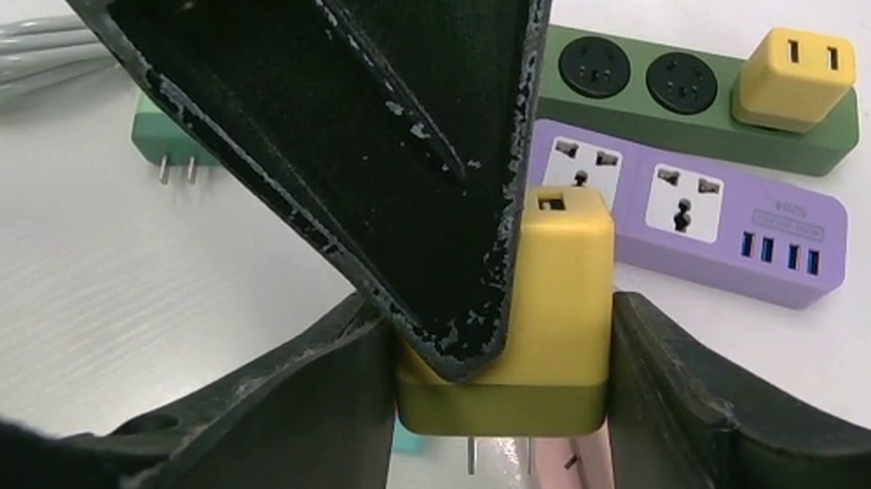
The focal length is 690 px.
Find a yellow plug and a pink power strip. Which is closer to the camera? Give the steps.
Yellow plug: at (800, 74), depth ≈ 29.6 cm
Pink power strip: at (571, 467), depth ≈ 26.7 cm
Comparison: 26.7 < 29.6
Answer: pink power strip
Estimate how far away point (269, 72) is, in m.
0.093
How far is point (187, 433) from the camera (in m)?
0.071
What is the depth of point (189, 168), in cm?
32.8
